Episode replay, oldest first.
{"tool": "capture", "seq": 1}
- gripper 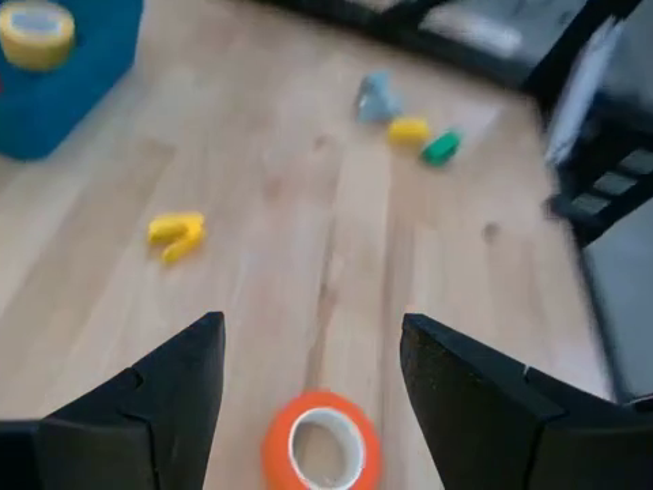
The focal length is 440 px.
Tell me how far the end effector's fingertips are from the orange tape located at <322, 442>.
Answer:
From the end effector fingertips to the orange tape located at <322, 442> it is 0.178 m.
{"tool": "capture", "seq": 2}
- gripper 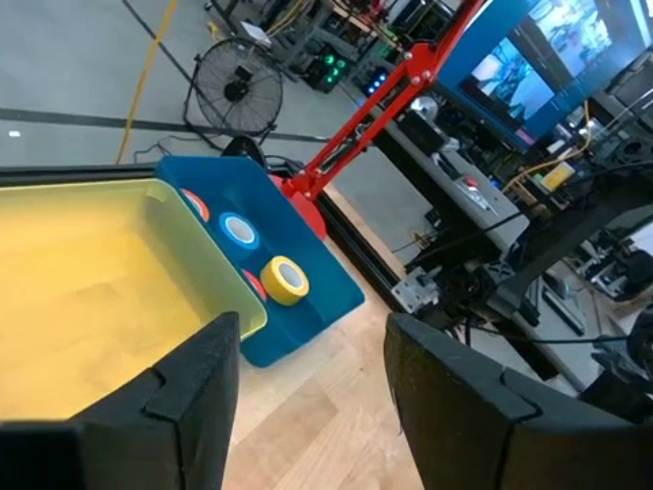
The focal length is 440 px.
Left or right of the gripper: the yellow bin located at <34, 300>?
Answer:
The side of the gripper that the yellow bin located at <34, 300> is on is the left.
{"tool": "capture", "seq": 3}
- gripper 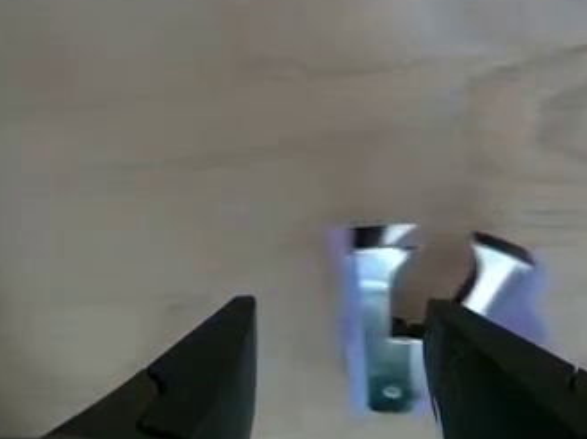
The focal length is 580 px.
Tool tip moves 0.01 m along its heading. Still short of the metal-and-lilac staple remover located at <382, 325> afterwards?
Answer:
Yes
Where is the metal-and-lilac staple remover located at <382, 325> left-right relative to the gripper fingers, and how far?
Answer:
Relative to the jaws, the side-to-side position of the metal-and-lilac staple remover located at <382, 325> is 0.013 m to the right.
